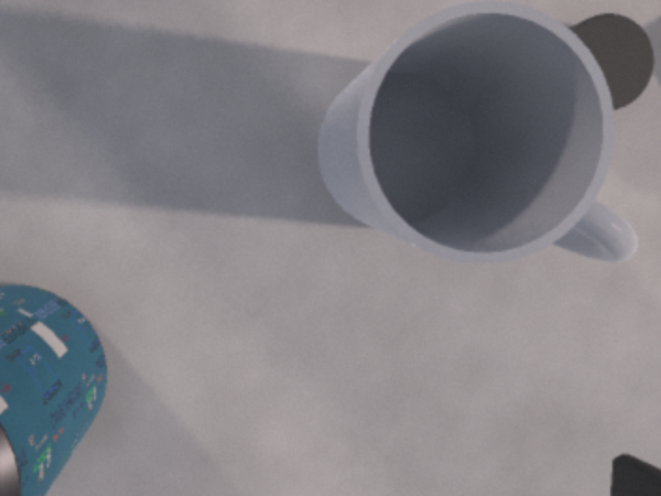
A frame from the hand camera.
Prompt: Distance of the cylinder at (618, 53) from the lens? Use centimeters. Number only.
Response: 25.6

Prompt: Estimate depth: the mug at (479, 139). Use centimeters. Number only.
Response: 26.7

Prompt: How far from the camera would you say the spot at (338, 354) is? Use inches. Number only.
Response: 11.1

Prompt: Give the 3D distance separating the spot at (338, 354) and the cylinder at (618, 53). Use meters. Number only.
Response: 0.159

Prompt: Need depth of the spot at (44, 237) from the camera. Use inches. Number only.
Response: 10.3

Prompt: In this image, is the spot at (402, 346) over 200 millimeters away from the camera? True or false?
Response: true

